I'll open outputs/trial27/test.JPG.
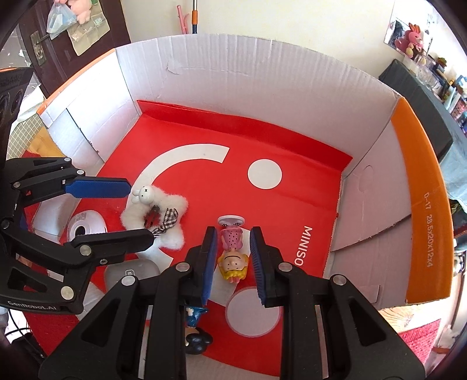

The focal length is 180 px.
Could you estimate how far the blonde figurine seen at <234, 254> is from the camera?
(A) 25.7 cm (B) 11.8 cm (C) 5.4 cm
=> B
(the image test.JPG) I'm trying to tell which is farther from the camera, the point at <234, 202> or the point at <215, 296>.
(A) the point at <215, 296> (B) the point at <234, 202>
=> B
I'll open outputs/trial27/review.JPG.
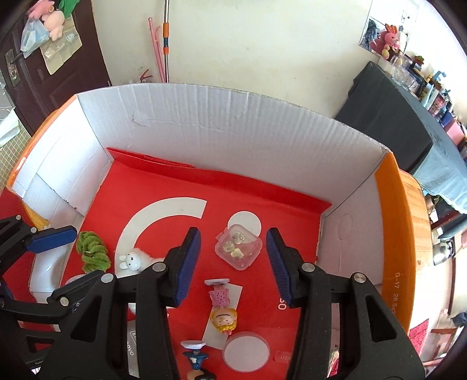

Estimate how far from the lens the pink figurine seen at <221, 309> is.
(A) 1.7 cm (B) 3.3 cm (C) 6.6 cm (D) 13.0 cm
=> D
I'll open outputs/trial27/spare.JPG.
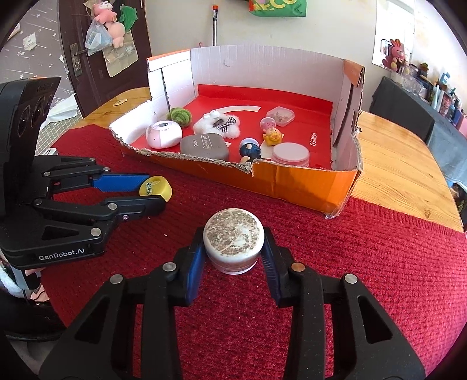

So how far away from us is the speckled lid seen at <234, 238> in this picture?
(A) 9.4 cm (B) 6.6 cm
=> A
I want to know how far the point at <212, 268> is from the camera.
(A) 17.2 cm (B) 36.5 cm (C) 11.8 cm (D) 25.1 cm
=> C
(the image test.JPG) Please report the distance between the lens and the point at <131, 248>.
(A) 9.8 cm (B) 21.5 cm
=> A
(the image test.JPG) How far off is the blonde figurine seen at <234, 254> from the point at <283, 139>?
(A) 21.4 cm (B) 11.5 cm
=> B
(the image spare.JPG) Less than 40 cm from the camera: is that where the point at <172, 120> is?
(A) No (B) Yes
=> B
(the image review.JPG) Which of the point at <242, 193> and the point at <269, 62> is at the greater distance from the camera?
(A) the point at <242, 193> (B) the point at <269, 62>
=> B
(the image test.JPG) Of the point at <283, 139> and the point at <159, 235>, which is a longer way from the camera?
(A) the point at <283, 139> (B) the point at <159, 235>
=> A
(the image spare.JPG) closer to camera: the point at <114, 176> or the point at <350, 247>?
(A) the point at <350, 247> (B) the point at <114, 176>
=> A
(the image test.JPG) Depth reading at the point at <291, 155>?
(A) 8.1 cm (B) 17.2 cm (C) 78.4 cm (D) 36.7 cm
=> B
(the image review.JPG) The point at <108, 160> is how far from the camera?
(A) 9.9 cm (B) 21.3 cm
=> B
